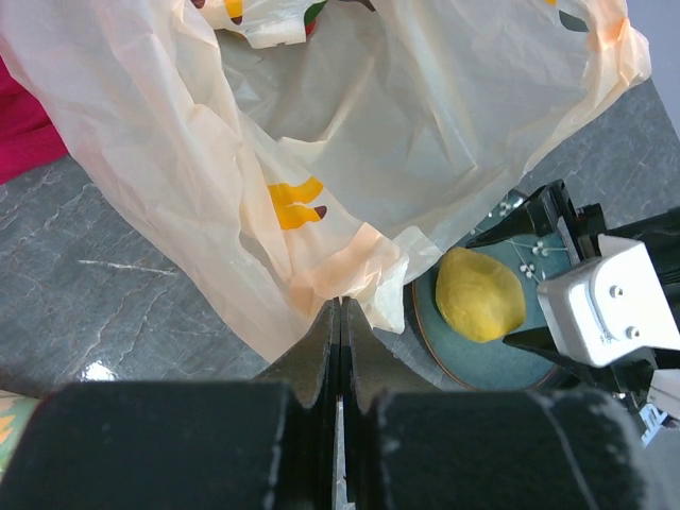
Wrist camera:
In this photo, of pixel (652, 49) and pixel (593, 266), the one closer to the camera is pixel (593, 266).
Relative to the camera, pixel (446, 284) sits at a depth of 0.367m.
Comparing pixel (353, 89) and pixel (136, 131), the smaller distance from the camera belongs to pixel (136, 131).
The distance from the camera to pixel (264, 363) comes out to 0.342m.
Pixel (446, 284) lies at a distance from pixel (652, 49) of about 0.548m.
Pixel (453, 315) sits 0.360m from the camera.
